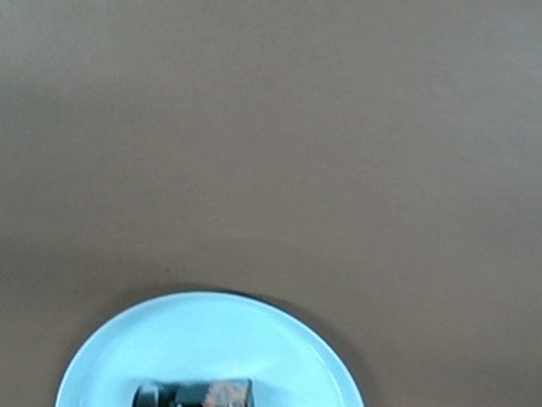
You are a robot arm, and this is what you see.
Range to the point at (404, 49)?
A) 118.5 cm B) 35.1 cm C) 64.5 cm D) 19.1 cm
B
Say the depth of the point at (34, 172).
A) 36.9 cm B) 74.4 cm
A
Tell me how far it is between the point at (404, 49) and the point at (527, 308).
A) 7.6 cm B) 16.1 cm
B
